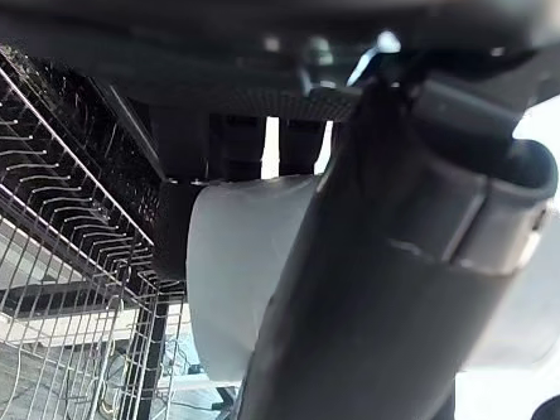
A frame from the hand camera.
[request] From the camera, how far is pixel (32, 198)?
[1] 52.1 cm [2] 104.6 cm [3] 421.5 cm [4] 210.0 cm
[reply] 1
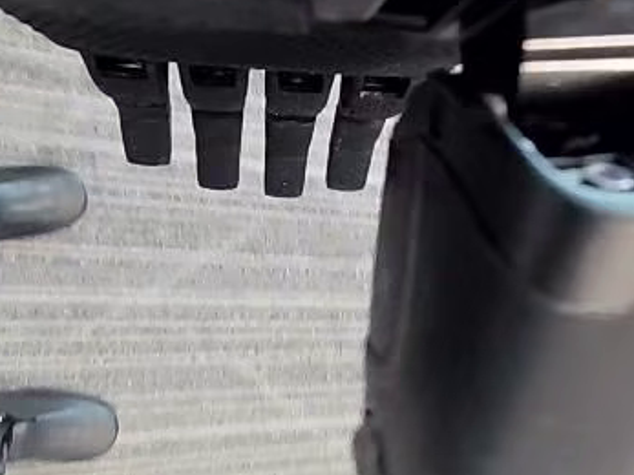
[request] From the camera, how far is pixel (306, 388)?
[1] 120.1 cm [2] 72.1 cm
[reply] 2
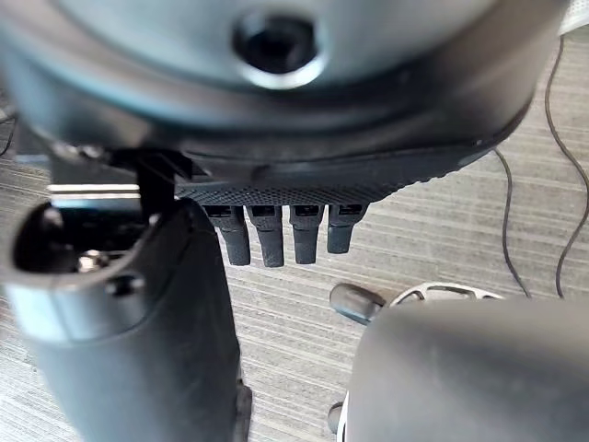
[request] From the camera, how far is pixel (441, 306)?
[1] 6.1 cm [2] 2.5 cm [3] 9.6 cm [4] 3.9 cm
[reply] 1
